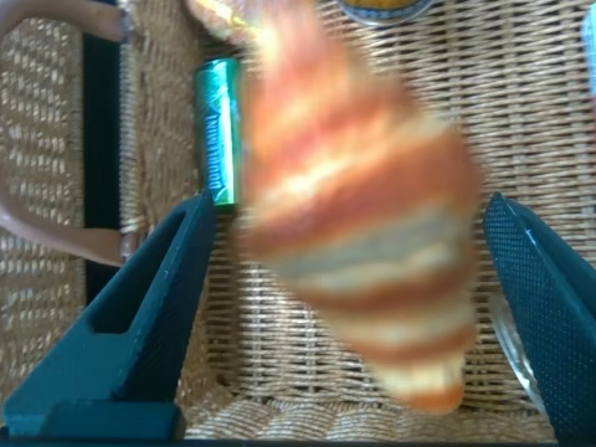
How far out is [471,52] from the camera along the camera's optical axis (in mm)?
213

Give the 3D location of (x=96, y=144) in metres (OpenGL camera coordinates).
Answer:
(-0.141, 0.055, -0.289)

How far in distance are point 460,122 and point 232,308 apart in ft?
0.55

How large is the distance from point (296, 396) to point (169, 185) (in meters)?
0.14

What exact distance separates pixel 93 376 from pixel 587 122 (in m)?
0.23

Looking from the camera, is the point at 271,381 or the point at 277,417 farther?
the point at 271,381

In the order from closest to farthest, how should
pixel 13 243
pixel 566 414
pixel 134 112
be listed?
pixel 566 414 < pixel 134 112 < pixel 13 243

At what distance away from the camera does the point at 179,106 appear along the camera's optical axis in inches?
9.15

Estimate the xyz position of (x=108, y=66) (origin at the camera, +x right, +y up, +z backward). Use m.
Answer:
(-0.133, 0.111, -0.291)

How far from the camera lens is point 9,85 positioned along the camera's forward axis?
0.24 m

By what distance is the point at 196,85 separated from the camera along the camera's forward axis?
0.24 meters

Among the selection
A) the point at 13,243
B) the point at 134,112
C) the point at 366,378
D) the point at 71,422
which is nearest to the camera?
the point at 71,422

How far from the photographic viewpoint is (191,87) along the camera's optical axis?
0.24m

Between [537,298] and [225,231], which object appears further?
[225,231]

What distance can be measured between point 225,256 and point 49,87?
0.16 metres

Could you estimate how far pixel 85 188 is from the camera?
0.29 m

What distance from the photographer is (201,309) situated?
243 mm

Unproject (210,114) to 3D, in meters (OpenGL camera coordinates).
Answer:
(-0.051, 0.063, -0.238)

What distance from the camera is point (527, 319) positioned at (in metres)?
0.10

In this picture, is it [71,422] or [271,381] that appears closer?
[71,422]

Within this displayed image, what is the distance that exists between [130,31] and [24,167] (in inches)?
4.41

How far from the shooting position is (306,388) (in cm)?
22.9

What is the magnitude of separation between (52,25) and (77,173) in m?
0.10
